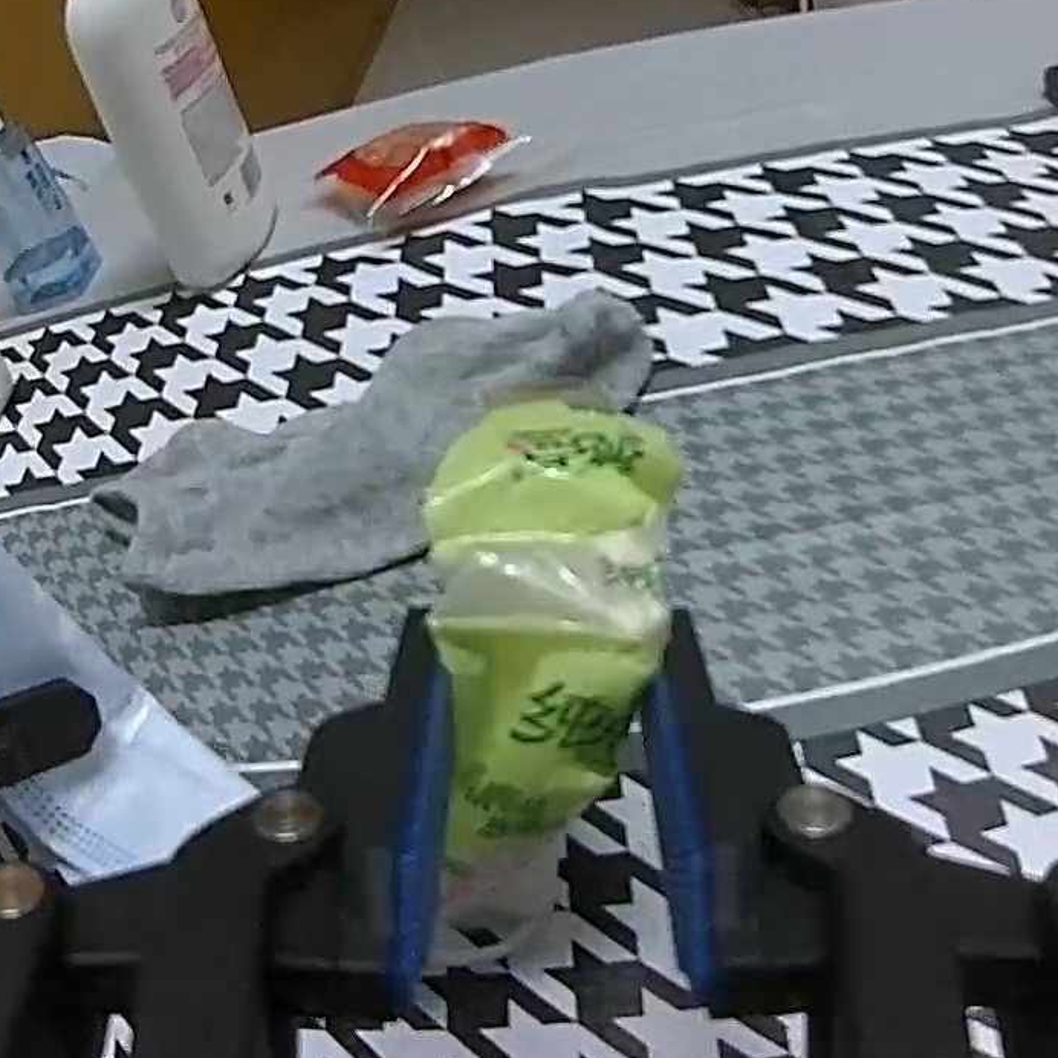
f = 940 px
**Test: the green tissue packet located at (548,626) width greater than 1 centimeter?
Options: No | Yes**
Yes

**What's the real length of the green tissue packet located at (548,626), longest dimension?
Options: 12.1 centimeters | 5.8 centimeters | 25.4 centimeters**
5.8 centimeters

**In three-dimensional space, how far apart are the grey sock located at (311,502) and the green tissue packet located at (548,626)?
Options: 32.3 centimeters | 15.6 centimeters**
15.6 centimeters

